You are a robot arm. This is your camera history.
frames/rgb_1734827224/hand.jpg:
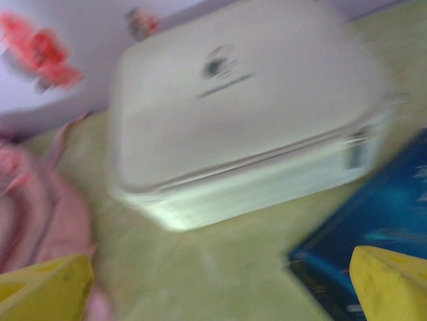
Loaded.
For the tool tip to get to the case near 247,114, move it 1.0 inches right, 0.6 inches up and 6.0 inches forward.
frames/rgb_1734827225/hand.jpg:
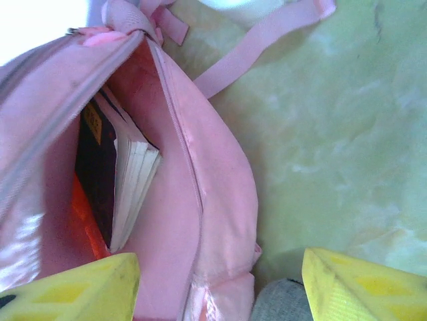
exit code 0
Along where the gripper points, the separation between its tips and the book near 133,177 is 6.3 inches.
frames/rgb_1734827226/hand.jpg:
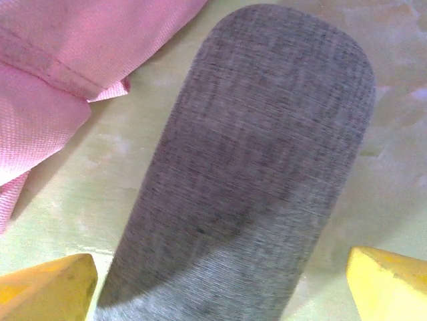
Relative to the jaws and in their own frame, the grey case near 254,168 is 0.4 inches right, 1.6 inches up and 0.1 inches back.
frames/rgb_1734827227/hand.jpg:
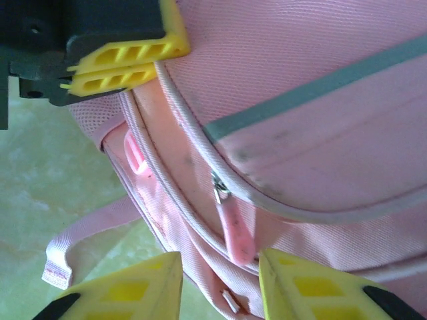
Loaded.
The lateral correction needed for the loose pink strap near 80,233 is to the left.
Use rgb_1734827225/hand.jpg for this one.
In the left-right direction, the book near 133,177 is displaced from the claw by 3.3 inches left.
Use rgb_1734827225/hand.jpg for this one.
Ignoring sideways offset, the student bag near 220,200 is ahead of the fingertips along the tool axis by 3.5 inches.
